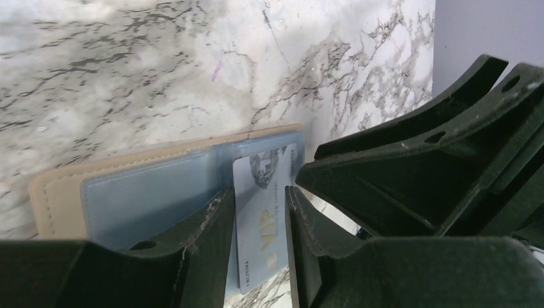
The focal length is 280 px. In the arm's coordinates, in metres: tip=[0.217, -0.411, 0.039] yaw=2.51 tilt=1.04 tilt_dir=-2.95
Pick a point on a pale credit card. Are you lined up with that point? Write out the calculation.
Pale credit card: pixel (263, 171)
Where the gripper would land if it went straight down: (241, 187)
Offset right in the picture ≈ 0.018 m
Offset up in the picture ≈ 0.006 m
Picture right, in the arm's axes = (cos(yaw), sin(yaw)) = (cos(2.51), sin(2.51)) = (-0.807, 0.590)
Picture up, in the arm's axes = (-sin(yaw), cos(yaw)) = (-0.590, -0.807)
Move = offset right × picture right + offset up × picture up = 0.018 × (-0.807, 0.590) + 0.006 × (-0.590, -0.807) = (-0.018, 0.006) m
New position = tip + move = (0.217, -0.411) + (-0.018, 0.006) = (0.199, -0.405) m
Distance to move = √((-0.018)² + 0.006²) = 0.019 m
Lined up (within 0.02 m)? 0.019 < 0.02, so yes
